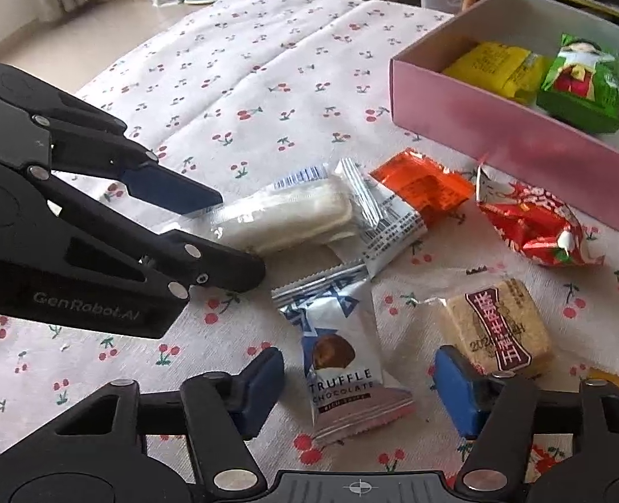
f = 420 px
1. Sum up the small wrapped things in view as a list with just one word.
Snacks
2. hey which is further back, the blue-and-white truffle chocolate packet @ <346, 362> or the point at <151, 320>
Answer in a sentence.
I think the blue-and-white truffle chocolate packet @ <346, 362>.
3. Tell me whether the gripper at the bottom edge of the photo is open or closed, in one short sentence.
The gripper is open.
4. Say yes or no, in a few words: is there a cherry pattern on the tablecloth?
Yes, it has cherries.
